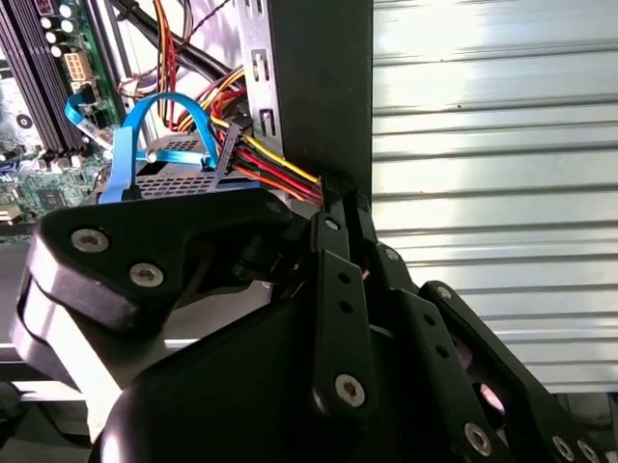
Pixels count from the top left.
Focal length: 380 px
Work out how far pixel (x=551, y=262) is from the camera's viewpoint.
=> 15.5 in
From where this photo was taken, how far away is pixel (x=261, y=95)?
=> 6.0 in
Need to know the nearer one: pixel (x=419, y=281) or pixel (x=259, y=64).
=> pixel (x=259, y=64)
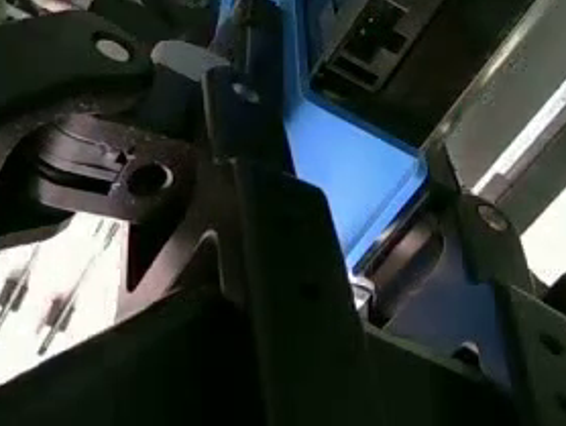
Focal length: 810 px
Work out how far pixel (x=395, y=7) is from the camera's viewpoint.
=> 5.2 in
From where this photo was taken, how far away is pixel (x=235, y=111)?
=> 4.5 in
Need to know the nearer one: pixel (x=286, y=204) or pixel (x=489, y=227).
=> pixel (x=286, y=204)
